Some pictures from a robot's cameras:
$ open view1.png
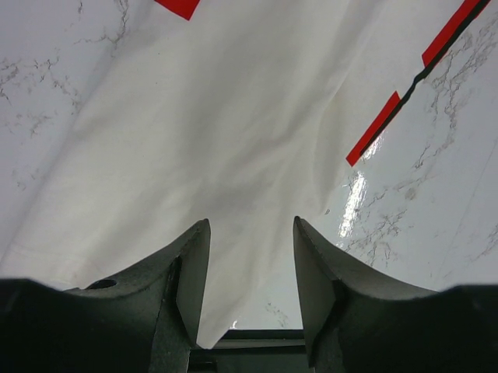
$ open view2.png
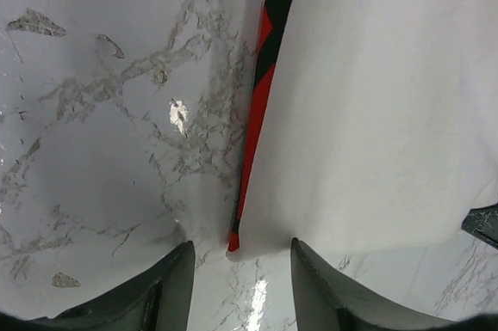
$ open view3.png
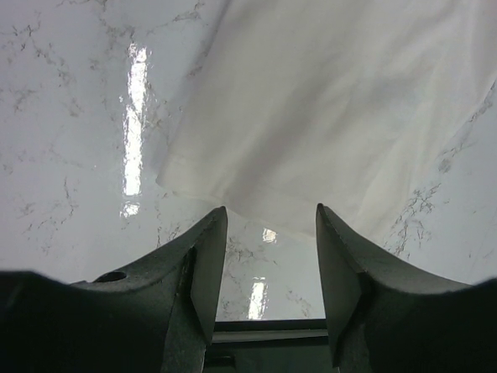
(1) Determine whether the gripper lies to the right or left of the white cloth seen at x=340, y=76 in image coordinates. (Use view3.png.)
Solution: left
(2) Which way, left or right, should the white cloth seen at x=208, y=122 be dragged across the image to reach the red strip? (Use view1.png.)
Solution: right
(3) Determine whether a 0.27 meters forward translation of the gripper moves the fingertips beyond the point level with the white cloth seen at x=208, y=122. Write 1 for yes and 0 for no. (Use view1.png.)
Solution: 1
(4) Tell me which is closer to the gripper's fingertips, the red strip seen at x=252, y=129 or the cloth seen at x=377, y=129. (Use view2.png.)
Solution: red strip
